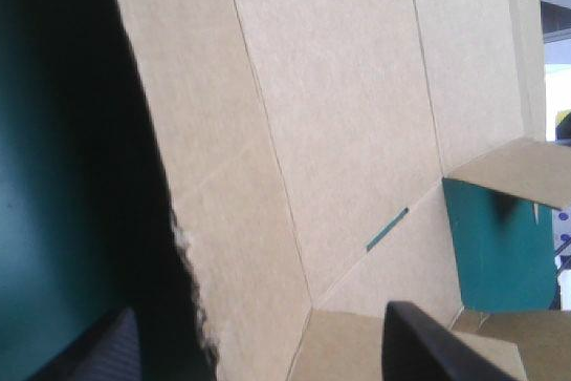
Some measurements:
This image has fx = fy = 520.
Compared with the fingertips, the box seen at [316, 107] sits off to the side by 3 cm right.
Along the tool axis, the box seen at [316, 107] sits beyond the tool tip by 15 cm.
